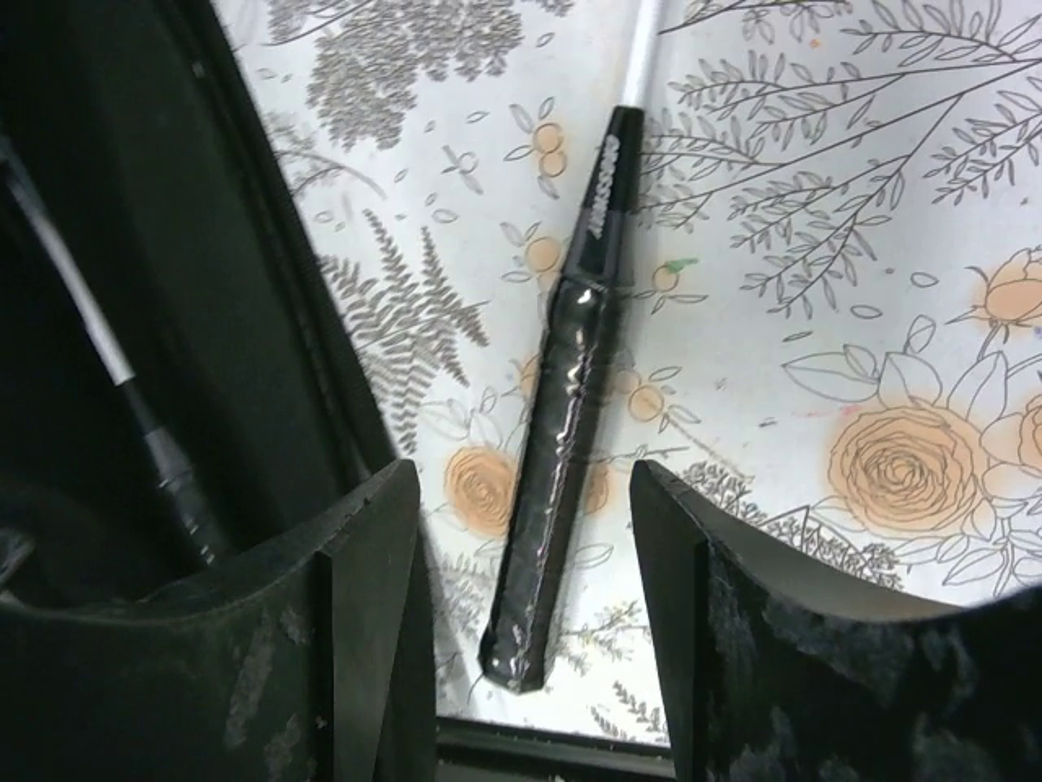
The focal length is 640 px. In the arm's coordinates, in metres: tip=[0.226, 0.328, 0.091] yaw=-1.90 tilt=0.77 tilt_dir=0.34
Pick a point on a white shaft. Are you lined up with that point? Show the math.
White shaft: at (648, 48)
Spot straight below the gripper: (643, 397)
Error right in the picture ~ -0.001 m
Error up in the picture ~ 0.105 m
Picture right, in the arm's axes = (cos(yaw), sin(yaw)) = (cos(-1.90), sin(-1.90)) = (-0.323, -0.946)
Picture up, in the arm's axes = (-sin(yaw), cos(yaw)) = (0.946, -0.323)
Move = error right * picture right + error up * picture up = -0.001 * (-0.323, -0.946) + 0.105 * (0.946, -0.323) = (0.100, -0.033) m
New position = tip + move = (0.226, 0.328) + (0.100, -0.033) = (0.326, 0.295) m
Distance to move = sqrt(0.100**2 + (-0.033)**2) = 0.105 m
Lined up (within 0.02 m)? 0.105 >= 0.02, so no
